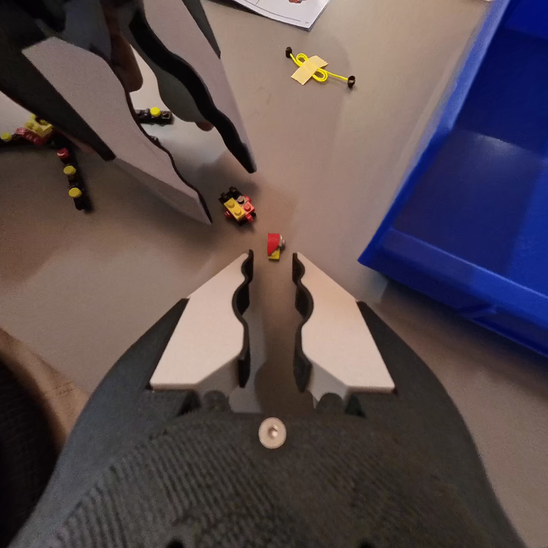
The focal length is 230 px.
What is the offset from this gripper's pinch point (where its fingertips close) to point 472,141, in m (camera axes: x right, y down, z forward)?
(0.159, -0.092, 0.031)

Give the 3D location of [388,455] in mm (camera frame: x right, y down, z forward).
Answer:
(23, 37, 47)

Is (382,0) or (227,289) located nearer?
(227,289)

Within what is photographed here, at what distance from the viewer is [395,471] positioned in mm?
45

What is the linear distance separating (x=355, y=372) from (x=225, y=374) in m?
0.038

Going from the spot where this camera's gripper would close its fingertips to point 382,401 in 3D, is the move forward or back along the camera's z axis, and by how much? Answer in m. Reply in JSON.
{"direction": "back", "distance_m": 0.093}

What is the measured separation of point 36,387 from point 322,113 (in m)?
0.323

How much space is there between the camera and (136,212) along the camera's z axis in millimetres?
182

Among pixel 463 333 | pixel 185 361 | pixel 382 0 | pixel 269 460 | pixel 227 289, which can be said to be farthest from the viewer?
pixel 382 0

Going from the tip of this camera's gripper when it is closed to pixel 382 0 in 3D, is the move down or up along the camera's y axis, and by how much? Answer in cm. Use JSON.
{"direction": "up", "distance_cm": 25.9}

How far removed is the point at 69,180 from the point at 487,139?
1.097 feet

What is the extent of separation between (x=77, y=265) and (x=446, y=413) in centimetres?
22.6

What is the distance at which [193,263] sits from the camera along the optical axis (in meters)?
0.169

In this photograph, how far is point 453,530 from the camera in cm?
3.8

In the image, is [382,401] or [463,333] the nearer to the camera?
[382,401]

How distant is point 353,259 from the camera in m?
0.166

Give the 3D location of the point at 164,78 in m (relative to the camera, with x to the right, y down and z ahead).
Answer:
(-0.068, -0.121, 0.143)

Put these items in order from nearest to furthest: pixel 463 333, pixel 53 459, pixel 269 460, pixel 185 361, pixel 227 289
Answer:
1. pixel 269 460
2. pixel 185 361
3. pixel 227 289
4. pixel 463 333
5. pixel 53 459

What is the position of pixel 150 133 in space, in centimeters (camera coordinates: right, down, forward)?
(-10.8, -12.3, 20.1)

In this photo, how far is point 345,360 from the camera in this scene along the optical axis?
0.229 feet

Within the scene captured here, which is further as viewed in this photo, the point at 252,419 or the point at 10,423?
the point at 10,423

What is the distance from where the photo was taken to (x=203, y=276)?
167 mm

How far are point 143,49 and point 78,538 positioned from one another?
0.181 metres

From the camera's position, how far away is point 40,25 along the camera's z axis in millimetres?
94

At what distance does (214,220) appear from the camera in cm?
17.7

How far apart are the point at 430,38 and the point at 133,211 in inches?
12.23

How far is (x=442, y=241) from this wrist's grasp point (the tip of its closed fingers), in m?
0.122
